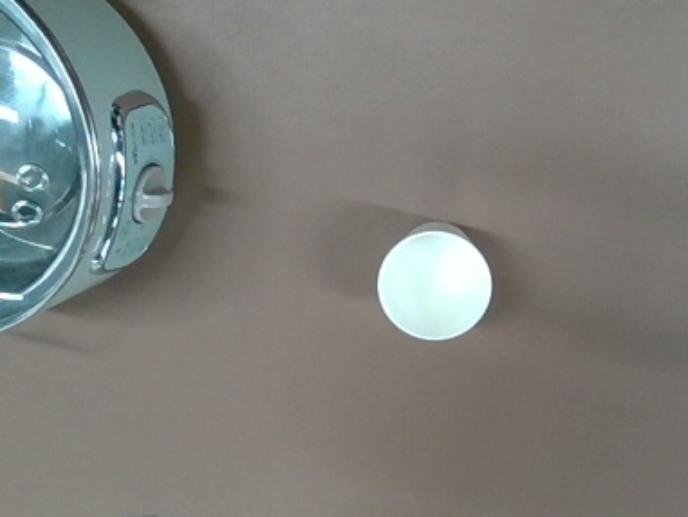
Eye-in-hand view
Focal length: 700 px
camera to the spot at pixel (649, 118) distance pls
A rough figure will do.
approximately 0.50 meters
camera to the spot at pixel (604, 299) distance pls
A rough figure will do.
approximately 0.54 meters
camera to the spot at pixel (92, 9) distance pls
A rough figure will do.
approximately 0.48 meters
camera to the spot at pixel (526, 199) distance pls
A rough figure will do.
approximately 0.53 meters
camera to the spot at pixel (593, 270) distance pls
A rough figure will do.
approximately 0.53 meters
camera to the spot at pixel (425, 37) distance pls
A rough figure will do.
approximately 0.51 meters
